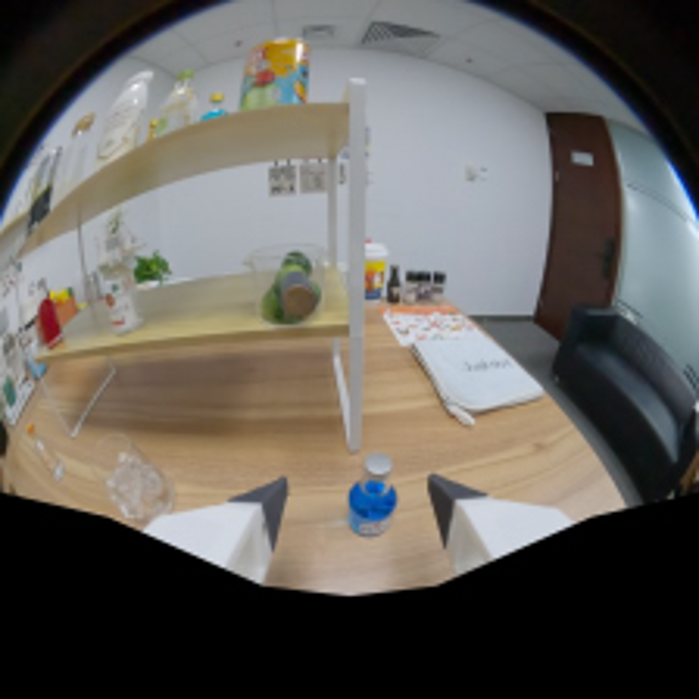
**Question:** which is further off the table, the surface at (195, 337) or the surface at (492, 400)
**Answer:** The surface at (195, 337)

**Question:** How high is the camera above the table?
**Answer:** 25.1 cm

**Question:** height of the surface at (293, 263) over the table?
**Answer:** 20.9 cm

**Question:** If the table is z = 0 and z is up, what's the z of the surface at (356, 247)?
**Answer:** 22.1 cm

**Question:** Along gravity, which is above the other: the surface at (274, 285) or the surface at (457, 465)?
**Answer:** The surface at (274, 285)

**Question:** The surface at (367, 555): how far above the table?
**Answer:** 0.0 cm

